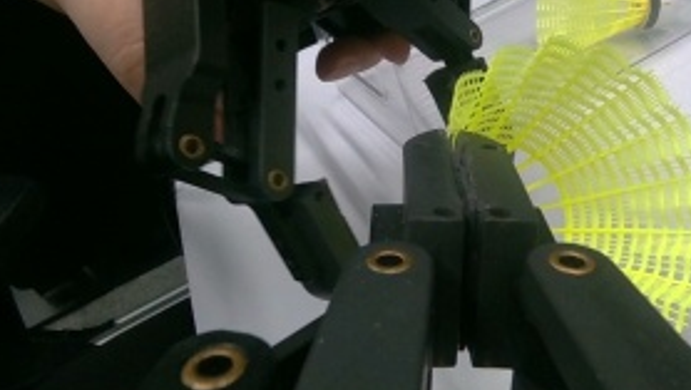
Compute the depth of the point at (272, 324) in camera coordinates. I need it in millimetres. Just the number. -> 240
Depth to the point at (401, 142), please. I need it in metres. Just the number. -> 0.30
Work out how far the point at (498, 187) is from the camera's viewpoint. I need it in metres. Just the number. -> 0.09
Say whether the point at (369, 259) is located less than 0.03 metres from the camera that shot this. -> No.
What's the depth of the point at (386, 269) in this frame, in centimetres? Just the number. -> 7
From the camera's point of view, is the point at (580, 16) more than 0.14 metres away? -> Yes.
